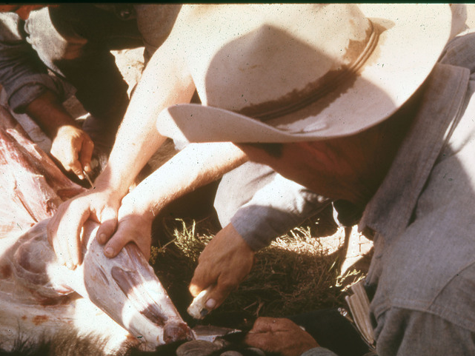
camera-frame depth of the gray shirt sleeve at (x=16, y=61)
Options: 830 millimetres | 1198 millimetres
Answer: 1198 millimetres
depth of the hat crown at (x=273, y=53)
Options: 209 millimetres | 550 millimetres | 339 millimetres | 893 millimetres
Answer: 550 millimetres
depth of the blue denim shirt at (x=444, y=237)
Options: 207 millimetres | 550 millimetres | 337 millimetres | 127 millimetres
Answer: 550 millimetres
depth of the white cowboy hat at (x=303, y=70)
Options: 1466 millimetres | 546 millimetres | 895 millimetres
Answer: 546 millimetres
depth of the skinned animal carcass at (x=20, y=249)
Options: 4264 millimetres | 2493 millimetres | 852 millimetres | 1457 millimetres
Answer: 852 millimetres
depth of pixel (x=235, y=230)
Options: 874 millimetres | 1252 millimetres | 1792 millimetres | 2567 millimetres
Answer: 874 millimetres
